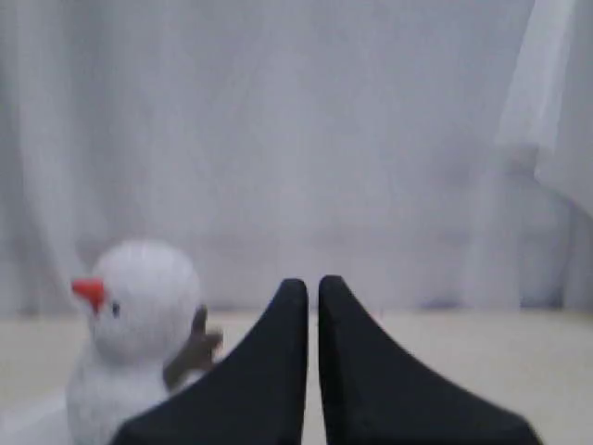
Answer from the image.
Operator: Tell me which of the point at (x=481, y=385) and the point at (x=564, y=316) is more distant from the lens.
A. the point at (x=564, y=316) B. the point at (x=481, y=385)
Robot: A
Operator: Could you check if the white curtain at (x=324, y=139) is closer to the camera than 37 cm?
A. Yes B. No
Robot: B
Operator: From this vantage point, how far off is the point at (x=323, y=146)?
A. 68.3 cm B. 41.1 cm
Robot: A
